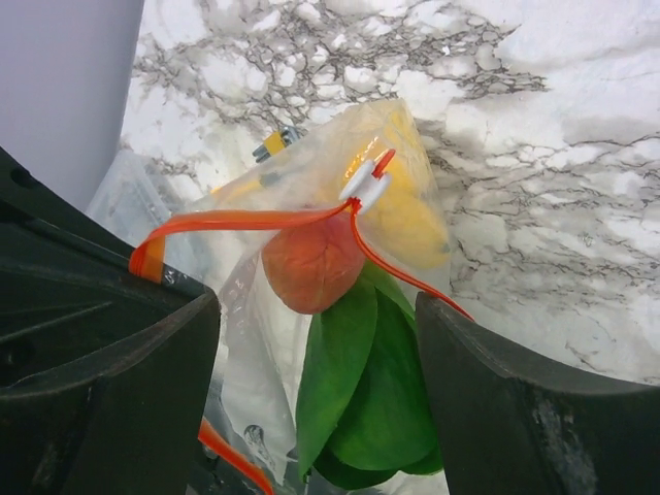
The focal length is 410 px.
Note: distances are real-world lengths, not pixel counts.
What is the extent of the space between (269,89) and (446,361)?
1.340 feet

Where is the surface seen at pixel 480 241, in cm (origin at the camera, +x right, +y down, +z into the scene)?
(12.0, -0.6, 33.0)

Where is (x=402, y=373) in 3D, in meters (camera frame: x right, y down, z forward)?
(0.036, 0.064, 0.210)

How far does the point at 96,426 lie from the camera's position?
0.071 meters

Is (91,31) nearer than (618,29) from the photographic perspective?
No

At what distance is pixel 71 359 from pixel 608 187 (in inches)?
13.15

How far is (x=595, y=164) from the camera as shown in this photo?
0.944ft

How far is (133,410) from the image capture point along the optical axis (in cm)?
8.4

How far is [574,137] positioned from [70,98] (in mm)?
637

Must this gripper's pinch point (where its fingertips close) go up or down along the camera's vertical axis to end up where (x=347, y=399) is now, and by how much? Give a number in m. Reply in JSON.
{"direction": "down", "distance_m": 0.054}

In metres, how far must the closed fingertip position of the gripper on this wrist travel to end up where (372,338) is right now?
0.069

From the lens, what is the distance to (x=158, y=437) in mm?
96

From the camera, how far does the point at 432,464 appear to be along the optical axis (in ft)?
0.672

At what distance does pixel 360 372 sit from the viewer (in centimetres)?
20.2

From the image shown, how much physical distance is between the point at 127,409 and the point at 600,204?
31.7 cm

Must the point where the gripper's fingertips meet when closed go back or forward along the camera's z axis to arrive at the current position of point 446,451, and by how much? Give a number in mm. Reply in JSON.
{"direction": "back", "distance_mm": 38}

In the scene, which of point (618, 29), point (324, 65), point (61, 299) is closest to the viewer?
point (61, 299)

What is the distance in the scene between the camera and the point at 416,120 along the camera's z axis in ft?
1.176

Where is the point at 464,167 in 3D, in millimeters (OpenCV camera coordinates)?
(110, -68, 337)

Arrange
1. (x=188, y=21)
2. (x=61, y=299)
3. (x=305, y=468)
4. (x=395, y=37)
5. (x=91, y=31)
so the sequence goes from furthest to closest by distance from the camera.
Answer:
(x=91, y=31), (x=188, y=21), (x=395, y=37), (x=305, y=468), (x=61, y=299)

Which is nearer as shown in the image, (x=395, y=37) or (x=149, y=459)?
(x=149, y=459)

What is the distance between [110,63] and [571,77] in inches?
24.24

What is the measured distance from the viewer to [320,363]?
0.218 meters

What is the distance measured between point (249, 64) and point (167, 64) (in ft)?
0.496

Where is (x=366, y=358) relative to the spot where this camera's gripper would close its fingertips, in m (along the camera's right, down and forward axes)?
(0.023, 0.035, 0.055)

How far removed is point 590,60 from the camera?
0.289 m

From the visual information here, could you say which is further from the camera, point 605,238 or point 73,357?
point 605,238
